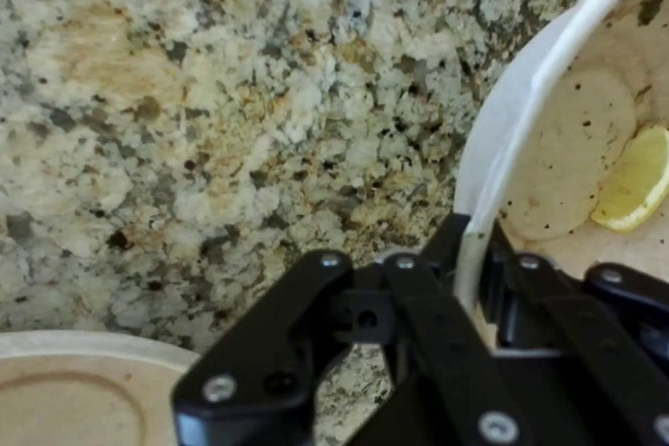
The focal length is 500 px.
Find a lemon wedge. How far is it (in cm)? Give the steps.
Location: (639, 183)
Edges: (611, 229), (668, 131)
Size in the image = sqrt((668 - 611)^2 + (229 - 131)^2) = 113 px
Actual size ≈ 5.4 cm
Depth = focal length * actual size / size in the image = 500 * 5.4 / 113 = 23.9 cm
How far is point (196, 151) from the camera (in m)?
0.223
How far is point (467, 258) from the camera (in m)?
0.138
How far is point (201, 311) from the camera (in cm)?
25.4
